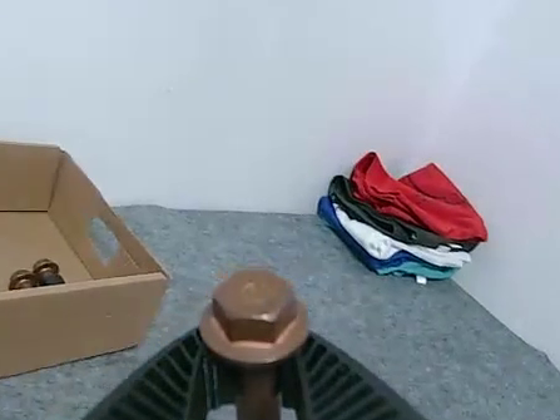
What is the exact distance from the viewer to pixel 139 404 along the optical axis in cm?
9.8

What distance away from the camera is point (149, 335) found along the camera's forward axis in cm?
44.0

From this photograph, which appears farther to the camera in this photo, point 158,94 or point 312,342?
point 158,94

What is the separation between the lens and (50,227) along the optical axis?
0.512 m

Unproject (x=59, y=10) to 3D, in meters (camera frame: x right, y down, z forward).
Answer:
(-0.180, -0.163, 0.476)

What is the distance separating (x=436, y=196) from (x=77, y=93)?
477 mm

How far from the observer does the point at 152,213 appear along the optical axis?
0.613 metres

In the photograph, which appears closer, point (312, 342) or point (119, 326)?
point (312, 342)

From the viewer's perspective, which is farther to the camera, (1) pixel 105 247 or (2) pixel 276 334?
(1) pixel 105 247

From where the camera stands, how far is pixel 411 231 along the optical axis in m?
0.687

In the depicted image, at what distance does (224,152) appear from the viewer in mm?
646

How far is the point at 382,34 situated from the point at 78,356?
19.75 inches

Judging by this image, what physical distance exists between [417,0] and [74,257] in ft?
1.601

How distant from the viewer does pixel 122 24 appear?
509 millimetres

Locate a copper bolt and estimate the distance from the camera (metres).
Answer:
[253, 312], 0.113 metres

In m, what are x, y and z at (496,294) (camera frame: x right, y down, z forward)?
(0.283, 0.110, 0.732)

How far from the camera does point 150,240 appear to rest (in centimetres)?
56.3

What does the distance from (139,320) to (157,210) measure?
0.236 meters
